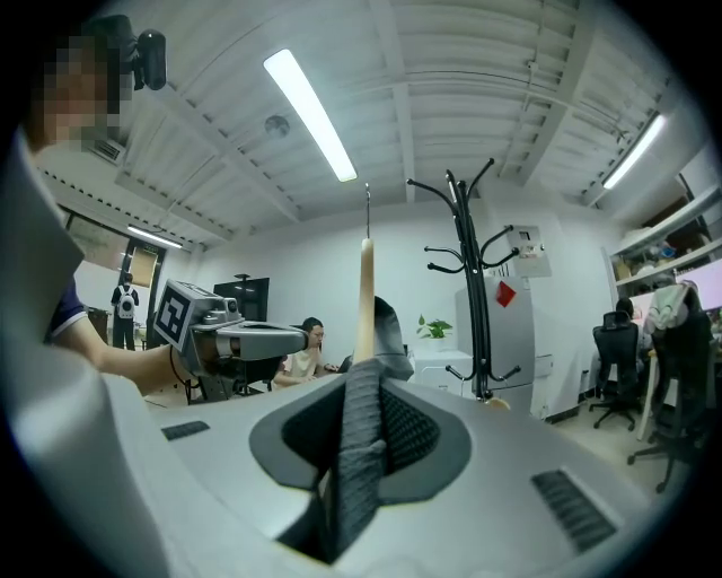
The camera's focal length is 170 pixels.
**Question:** For this image, determine the depth of the spot at 328,198. Answer in feet. Roughly is fine. Digits only.
**Answer:** 7

**Question:** Would you say the spot at 440,355 sits under 2 feet away from the camera? (yes/no)
**Answer:** no

**Question:** Can you measure the spot at 371,222 to the spot at 219,250 in feet? Roughly is fine. Digits only.
**Answer:** 11

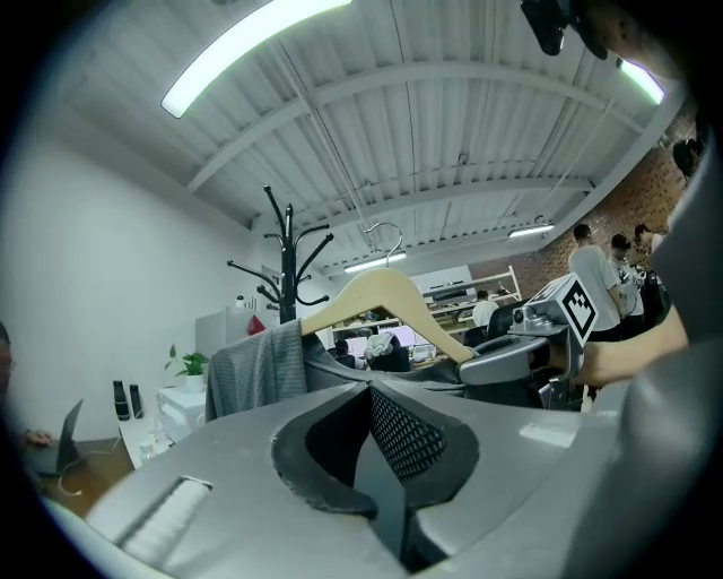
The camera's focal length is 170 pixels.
**Question:** For this image, determine the depth of the spot at 241,329. Answer in feet. Roughly is fine. Digits only.
**Answer:** 3

**Question:** Would you say the spot at 445,299 sits under 9 feet away from the camera? (yes/no)
**Answer:** no

**Question:** Can you measure the spot at 452,296 to the spot at 296,144 in feet? Roughly is fine. Digits only.
**Answer:** 12

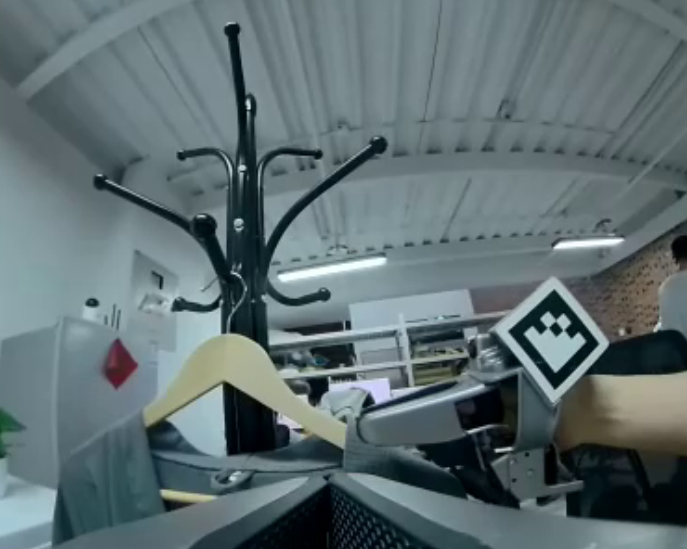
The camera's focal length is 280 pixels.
**Question:** For this image, determine the depth of the spot at 457,203. Answer in feet. Roughly is fine. Digits only.
**Answer:** 9

**Question:** Would you say the spot at 505,197 sits under 20 feet away from the camera? (yes/no)
**Answer:** yes

**Question:** Can you measure the spot at 78,266 to the spot at 379,399 in feet? Roughly is fine. Digits only.
**Answer:** 8

